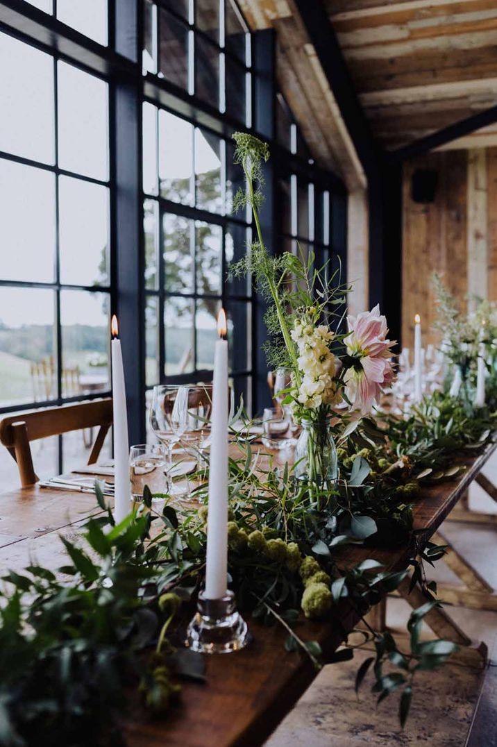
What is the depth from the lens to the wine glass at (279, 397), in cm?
192.1
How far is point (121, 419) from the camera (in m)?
0.926
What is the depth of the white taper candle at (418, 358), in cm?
228.9
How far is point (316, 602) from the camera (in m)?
0.843
